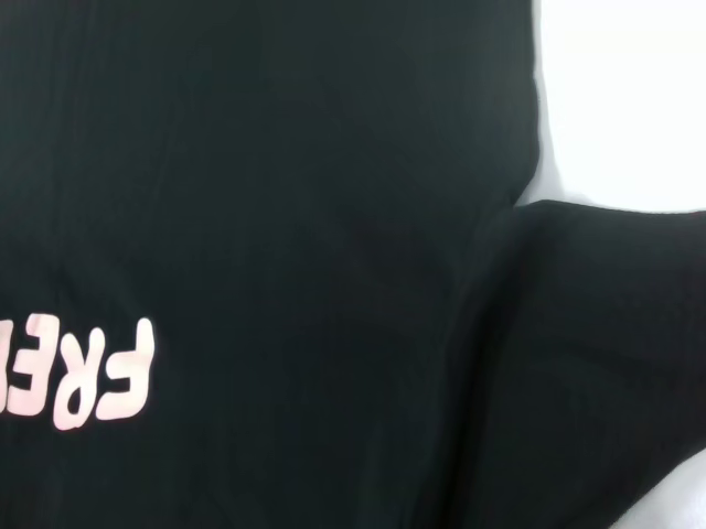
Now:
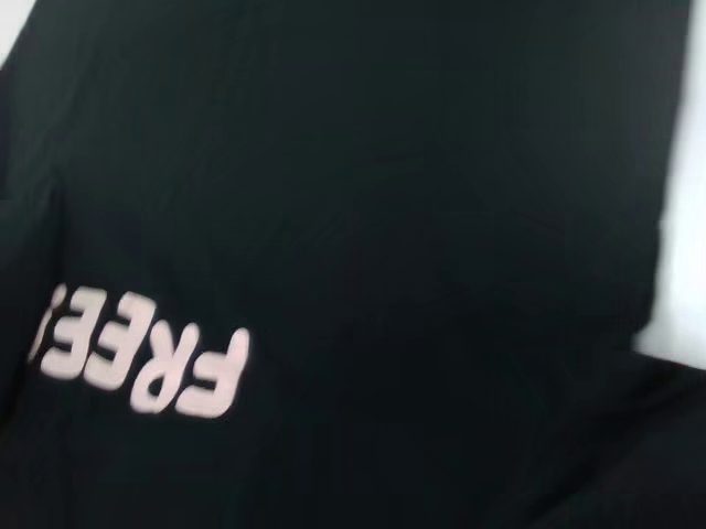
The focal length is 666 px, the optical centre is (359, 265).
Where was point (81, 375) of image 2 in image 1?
[5, 408]
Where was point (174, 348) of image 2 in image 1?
[85, 357]
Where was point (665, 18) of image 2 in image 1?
out of view
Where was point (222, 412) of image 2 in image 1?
[141, 406]
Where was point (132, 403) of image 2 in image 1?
[56, 423]
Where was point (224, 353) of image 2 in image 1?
[132, 347]
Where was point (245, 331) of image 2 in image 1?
[147, 320]
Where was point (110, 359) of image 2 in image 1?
[28, 385]
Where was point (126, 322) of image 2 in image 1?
[35, 345]
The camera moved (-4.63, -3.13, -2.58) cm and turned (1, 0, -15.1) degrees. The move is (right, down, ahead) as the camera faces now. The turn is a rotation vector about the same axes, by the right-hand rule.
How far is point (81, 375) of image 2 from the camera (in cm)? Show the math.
Same point in image 1: (5, 408)
Lens distortion: small
Corrected for the turn = (5, 408) rotated by (-1, 0, 15.1) degrees = (-23, 322)
Disparity in x = -23 - 81 = -104 px
Pixels from centre = -23 - 359 = -382 px
Depth = (focal length * move right - pixels from centre * move ahead) / disparity = (666 * (-4.63) - (-382) * (-2.58)) / (-104) = (-3083.58 - 985.56) / (-104) = -4069.14 / (-104) = 39.1 cm
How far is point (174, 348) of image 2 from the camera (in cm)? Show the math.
Same point in image 1: (85, 357)
Lens distortion: small
Corrected for the turn = (85, 357) rotated by (-1, 0, 15.1) degrees = (69, 294)
Disparity in x = 69 - 174 = -105 px
Pixels from centre = 69 - 359 = -290 px
Depth = (focal length * move right - pixels from centre * move ahead) / disparity = (666 * (-4.63) - (-290) * (-2.58)) / (-105) = (-3083.58 - 748.2) / (-105) = -3831.78 / (-105) = 36.5 cm
